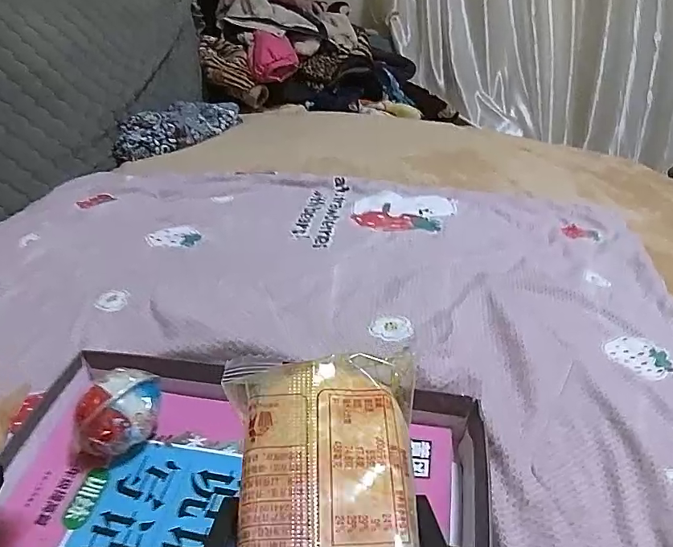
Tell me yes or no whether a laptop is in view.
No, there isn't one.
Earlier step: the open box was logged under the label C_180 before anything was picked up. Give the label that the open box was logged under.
C_180
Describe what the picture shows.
A clear plastic packet with red printing is held over a shallow box containing a wrapped ball-shaped item and a pink and blue printed cover, on a strawberry-print sheet with a pile of clothes behind.
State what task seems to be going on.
A packaged item seems to be being moved into or out of a shallow box.
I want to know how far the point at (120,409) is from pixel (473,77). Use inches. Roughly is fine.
89 inches
